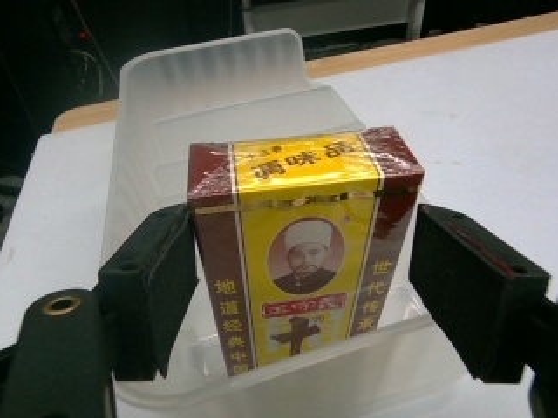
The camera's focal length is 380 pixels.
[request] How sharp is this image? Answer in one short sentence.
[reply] The image is a little soft and grainy, but the main objects are still clear.
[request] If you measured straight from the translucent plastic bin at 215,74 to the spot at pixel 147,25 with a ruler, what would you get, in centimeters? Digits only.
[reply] 133.1
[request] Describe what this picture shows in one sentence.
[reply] Two black gripper fingers are positioned on either side of a yellow and dark red box with Chinese writing, which stands in a translucent plastic bin on a white table.
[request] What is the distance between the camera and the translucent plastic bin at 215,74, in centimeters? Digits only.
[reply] 26.9
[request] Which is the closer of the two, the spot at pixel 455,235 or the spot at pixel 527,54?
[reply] spot at pixel 455,235
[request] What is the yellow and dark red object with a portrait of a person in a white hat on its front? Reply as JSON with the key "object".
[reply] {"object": "seasoning box"}
